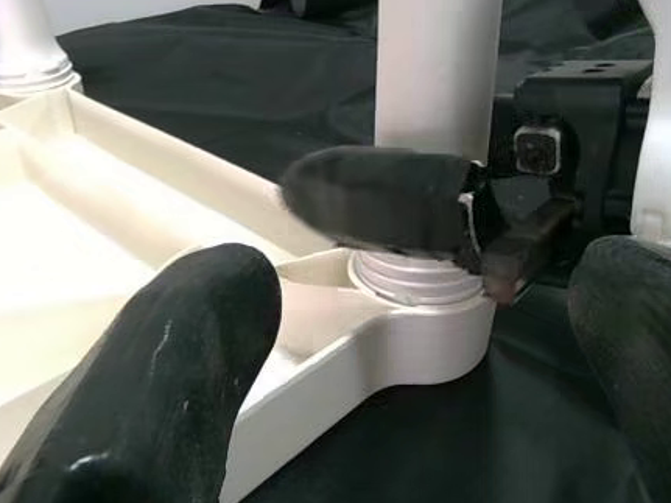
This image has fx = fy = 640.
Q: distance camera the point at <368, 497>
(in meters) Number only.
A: 0.179
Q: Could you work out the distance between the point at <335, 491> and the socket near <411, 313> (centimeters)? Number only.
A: 5.7
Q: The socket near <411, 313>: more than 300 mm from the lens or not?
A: no
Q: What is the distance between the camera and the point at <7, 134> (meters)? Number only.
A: 0.348
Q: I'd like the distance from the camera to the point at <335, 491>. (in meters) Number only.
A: 0.181
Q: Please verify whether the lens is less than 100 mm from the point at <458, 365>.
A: no
